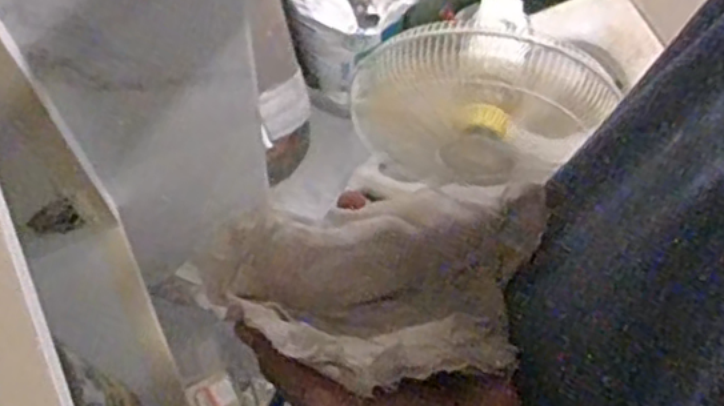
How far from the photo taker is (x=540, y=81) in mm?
1146

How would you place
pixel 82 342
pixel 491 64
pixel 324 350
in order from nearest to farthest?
1. pixel 324 350
2. pixel 82 342
3. pixel 491 64

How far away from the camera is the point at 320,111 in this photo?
201.0 centimetres

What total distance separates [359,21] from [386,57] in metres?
0.726

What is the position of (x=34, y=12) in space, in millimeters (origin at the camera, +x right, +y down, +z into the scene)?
(-208, -121, 507)

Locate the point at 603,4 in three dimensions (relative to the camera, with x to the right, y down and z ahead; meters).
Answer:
(0.513, -0.422, 1.718)

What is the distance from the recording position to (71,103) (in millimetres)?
589

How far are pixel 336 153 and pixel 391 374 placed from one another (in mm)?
1657

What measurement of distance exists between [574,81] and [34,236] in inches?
30.11

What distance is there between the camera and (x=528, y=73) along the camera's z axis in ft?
3.753

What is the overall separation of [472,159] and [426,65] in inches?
6.77

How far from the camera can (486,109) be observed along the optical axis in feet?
4.113

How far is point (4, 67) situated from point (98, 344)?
0.876ft

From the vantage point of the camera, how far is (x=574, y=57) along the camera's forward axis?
44.57 inches

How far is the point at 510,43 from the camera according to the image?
1.131m

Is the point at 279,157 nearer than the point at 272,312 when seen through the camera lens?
No

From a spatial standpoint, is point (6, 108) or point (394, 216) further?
point (6, 108)

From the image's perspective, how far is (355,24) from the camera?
187.2 cm

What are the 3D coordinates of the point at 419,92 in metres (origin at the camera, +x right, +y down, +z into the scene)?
(0.086, -0.166, 1.203)

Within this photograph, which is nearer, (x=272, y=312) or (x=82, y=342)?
(x=272, y=312)

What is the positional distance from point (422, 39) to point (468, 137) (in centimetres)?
17.6

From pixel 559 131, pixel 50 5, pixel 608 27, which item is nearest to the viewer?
pixel 50 5

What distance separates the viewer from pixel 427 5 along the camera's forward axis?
1.876 metres
